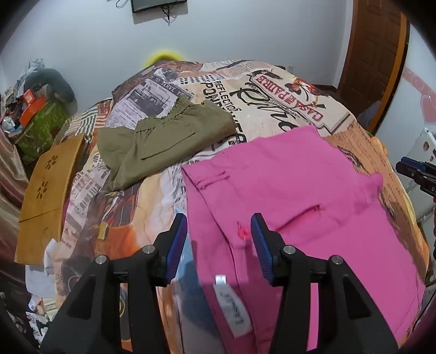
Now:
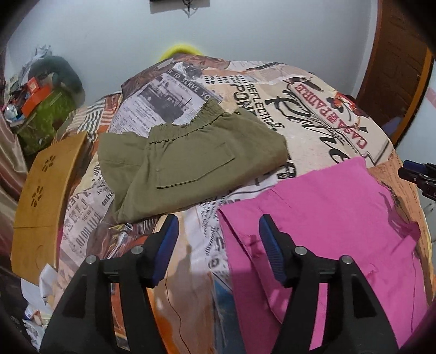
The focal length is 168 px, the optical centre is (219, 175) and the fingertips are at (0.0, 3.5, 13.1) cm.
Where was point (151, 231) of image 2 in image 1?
[137, 190]
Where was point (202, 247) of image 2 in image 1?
[170, 193]
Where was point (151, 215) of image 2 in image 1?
[137, 180]
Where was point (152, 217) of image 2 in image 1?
[138, 181]
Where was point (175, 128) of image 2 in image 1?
[155, 119]
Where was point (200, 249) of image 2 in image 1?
[169, 195]
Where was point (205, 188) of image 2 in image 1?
[174, 154]
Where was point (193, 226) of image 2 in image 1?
[166, 181]
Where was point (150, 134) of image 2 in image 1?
[137, 126]
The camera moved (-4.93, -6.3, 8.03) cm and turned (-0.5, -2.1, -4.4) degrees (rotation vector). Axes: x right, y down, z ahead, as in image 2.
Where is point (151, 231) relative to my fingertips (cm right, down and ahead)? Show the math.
In image 1: (137, 190)
Lens distortion: too large to triangulate
Estimated depth ≈ 21.0 cm
Right of the camera ≈ -9.3 cm
Down from the camera ≈ 7.7 cm
Offset = (right, down, depth) - fingertips = (-9.3, 7.7, 21.0) - (0.0, 3.5, 13.1) = (-9.3, 4.2, 7.9) cm
Between the fingers? no
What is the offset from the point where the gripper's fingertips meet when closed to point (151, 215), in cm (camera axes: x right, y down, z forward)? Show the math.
In image 1: (137, 180)
Lens distortion: too large to triangulate
Estimated depth ≈ 22.1 cm
Right of the camera ≈ -9.7 cm
Down from the camera ≈ 5.8 cm
Offset = (right, down, depth) - fingertips = (-9.7, 5.8, 22.1) - (0.0, 3.5, 13.1) = (-9.7, 2.3, 9.0) cm
Between the fingers? no
